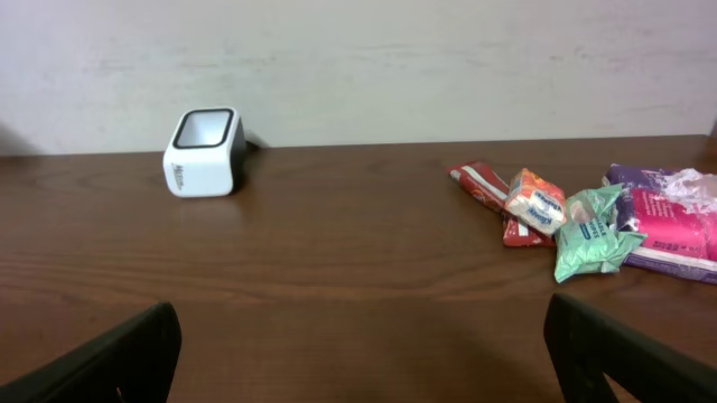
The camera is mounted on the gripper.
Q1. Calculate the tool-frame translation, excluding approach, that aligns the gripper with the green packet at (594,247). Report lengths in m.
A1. Right by 0.208 m / down by 0.099 m.

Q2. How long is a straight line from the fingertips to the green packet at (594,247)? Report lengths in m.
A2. 0.305 m.

